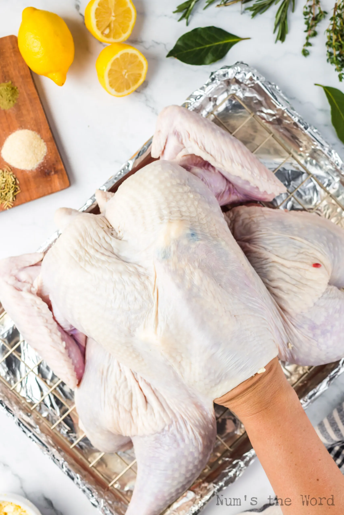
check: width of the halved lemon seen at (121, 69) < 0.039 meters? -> No
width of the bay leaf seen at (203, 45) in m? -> Approximately 0.04 meters
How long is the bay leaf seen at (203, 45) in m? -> Approximately 0.09 meters
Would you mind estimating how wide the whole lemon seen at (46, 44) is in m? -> Approximately 0.06 meters
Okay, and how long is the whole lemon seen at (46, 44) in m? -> Approximately 0.09 meters
